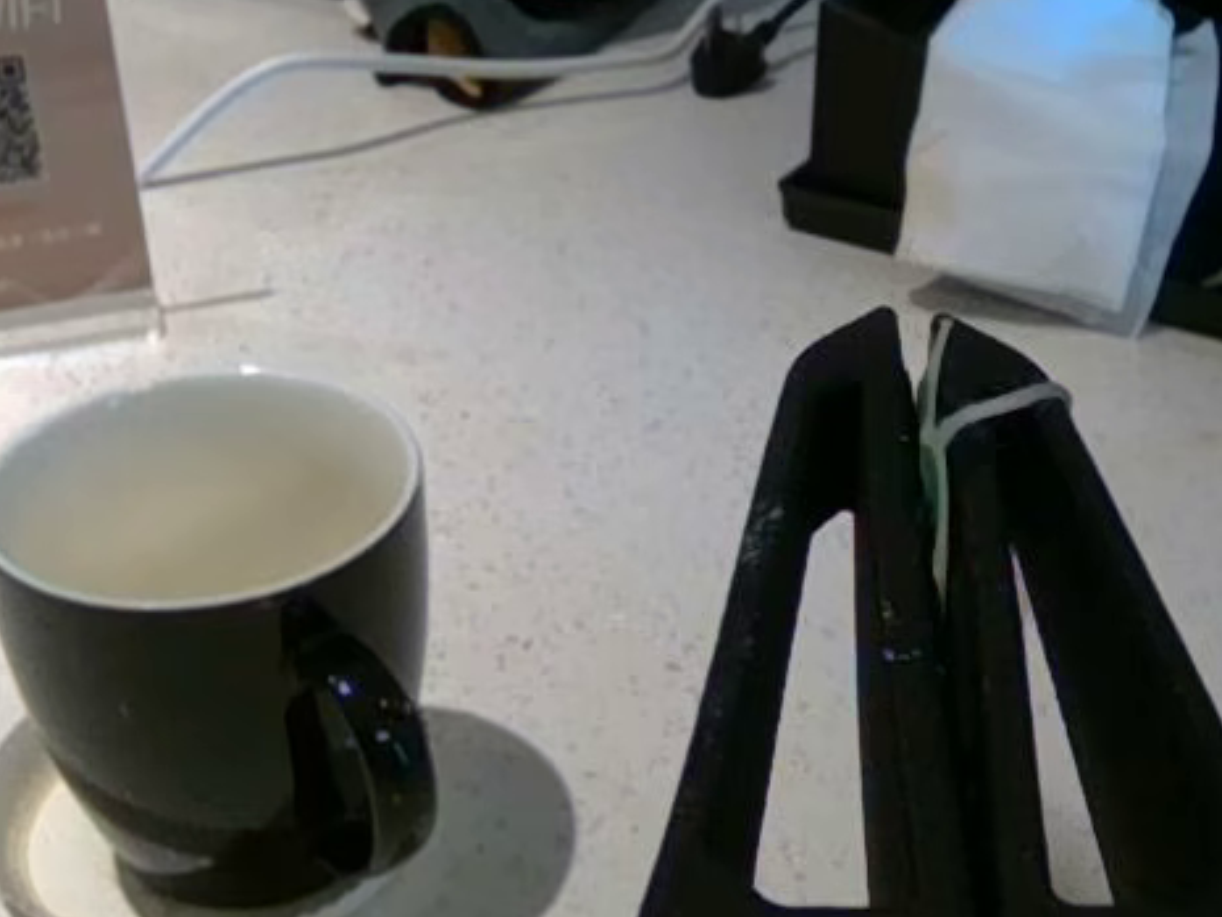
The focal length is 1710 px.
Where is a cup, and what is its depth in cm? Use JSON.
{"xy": [198, 513], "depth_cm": 39.1}
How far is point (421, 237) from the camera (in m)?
0.662
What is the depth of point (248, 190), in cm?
69.2
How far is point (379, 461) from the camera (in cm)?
37.2
